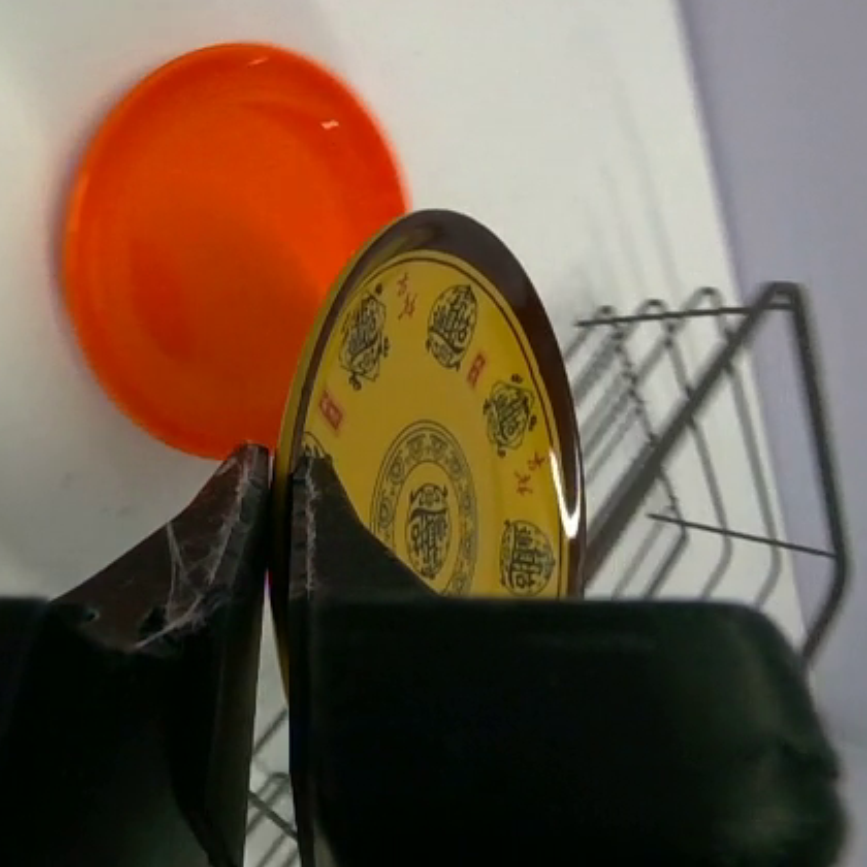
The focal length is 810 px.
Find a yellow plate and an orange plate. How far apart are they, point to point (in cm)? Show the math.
Yellow plate: pixel (430, 389), depth ≈ 21.0 cm
Orange plate: pixel (234, 182), depth ≈ 29.7 cm
Gap across the image ≈ 9.5 cm
Depth gap = 29.7 - 21.0 = 8.7 cm
Total distance = sqrt(gap across the image^2 + depth gap^2) = sqrt(9.5^2 + 8.7^2) = 12.9 cm
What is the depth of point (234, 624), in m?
0.08
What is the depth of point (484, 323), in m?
0.23
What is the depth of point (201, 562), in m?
0.09
